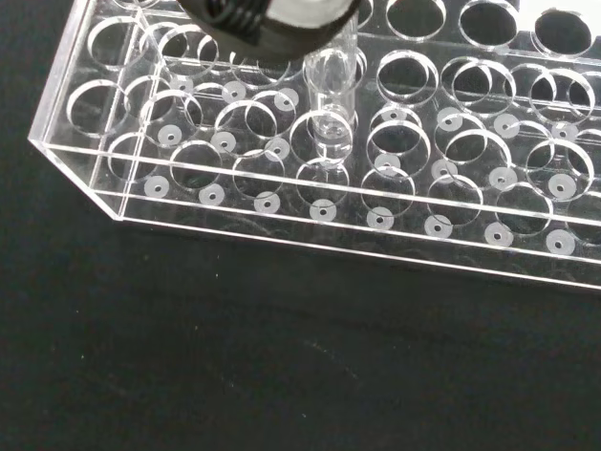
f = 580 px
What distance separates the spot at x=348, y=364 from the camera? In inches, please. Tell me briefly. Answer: About 8.9 inches.
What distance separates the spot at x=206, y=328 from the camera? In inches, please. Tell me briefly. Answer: About 9.2 inches.
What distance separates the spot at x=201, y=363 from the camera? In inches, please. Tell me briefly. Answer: About 9.0 inches.
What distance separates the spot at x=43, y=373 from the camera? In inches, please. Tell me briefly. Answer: About 9.1 inches.
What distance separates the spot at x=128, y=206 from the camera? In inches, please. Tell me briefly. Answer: About 9.8 inches.
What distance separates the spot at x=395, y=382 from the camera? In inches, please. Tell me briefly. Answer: About 8.8 inches.
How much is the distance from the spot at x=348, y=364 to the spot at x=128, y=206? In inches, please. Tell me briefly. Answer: Looks like 4.5 inches.
